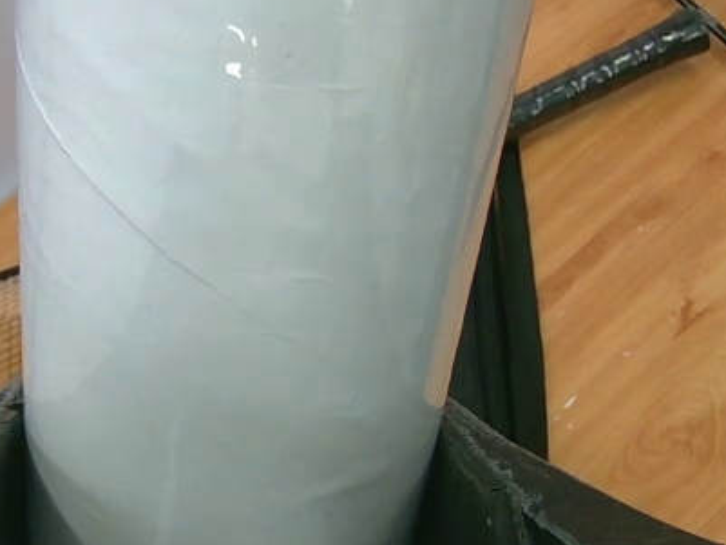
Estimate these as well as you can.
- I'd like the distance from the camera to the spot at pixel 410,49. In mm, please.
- The spot at pixel 410,49 sits about 80 mm away.
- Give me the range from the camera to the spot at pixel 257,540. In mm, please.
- Its depth is about 95 mm.
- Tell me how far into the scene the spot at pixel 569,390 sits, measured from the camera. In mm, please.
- It's roughly 414 mm from the lens.
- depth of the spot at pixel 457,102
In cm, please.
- I'd estimate 8.7 cm.
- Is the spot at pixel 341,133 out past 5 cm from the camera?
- yes
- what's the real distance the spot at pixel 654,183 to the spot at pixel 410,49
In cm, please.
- Around 43.2 cm, point to point.
